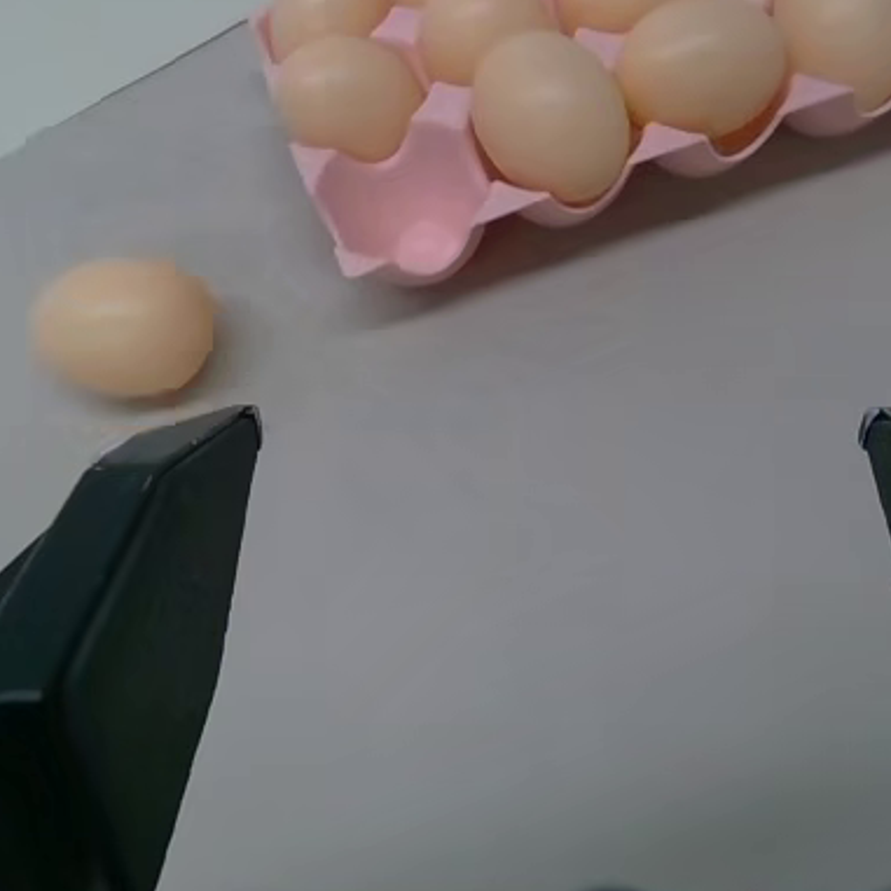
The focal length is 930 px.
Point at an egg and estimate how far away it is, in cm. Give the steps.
Pixel: (550, 120)
Edge pixels: (473, 84), (628, 143)
Apparent span = sqrt((628 - 473)^2 + (143 - 84)^2) = 166 px
Physical span ≈ 4.6 cm
Depth = focal length * physical span / apparent span = 930 * 4.6 / 166 = 25.8 cm
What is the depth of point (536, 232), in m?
0.273
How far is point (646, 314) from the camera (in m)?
0.249
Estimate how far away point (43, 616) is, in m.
0.062
